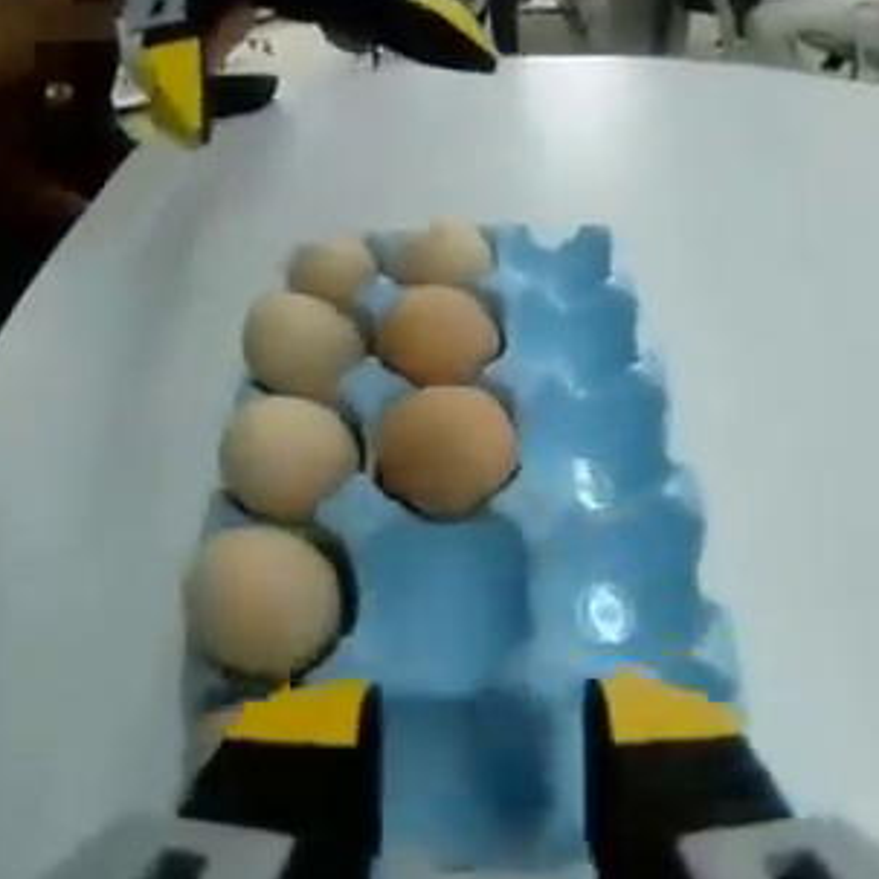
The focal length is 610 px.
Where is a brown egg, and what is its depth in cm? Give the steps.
Position in the image: (448, 436)
Opposite edges: (378, 452), (517, 452)
Size in pixels = 517 - 378 = 139 px
Actual size ~ 3.9 cm
Distance from the camera = focal length * actual size / size in pixels = 610 * 3.9 / 139 = 17.1 cm
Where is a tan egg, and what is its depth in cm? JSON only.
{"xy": [297, 340], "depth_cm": 19.6}
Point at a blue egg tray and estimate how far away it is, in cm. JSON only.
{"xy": [485, 616], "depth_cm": 15.4}
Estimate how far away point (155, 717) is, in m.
0.15
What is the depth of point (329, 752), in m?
0.08
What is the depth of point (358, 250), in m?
0.24
